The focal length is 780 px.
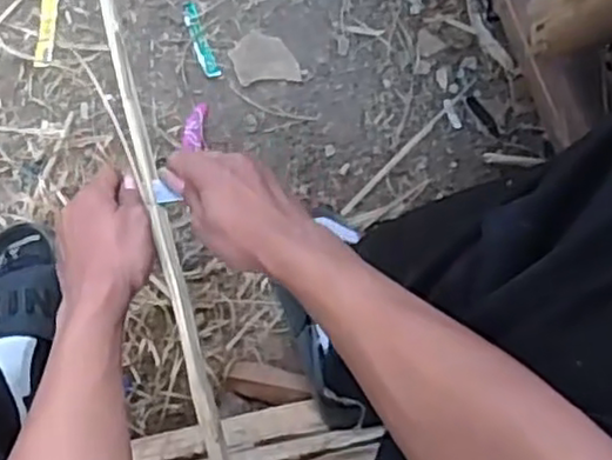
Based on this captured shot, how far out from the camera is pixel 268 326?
2.786 ft

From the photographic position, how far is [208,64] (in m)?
0.86

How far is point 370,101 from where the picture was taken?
88.9cm

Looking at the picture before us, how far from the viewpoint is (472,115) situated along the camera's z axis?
0.90 metres

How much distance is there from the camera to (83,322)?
1.519 feet

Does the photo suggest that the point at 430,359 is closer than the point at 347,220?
Yes

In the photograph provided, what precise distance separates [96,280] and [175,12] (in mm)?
452

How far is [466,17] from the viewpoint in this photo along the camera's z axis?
0.89 metres

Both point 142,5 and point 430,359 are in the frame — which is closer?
point 430,359

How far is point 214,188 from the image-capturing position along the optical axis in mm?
558

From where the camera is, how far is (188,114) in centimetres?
85.1

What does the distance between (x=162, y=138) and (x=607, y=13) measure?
0.46m

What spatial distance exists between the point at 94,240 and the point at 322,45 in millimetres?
448

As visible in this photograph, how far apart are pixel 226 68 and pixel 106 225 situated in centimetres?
38.0

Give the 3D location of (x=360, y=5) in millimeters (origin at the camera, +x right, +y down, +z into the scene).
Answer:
(61, -258, 893)

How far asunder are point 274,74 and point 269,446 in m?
0.40

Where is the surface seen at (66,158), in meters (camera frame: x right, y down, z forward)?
(-0.257, -0.076, 0.810)

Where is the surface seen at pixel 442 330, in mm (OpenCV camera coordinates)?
(67, 49, 419)

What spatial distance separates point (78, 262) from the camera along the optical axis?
0.52 m
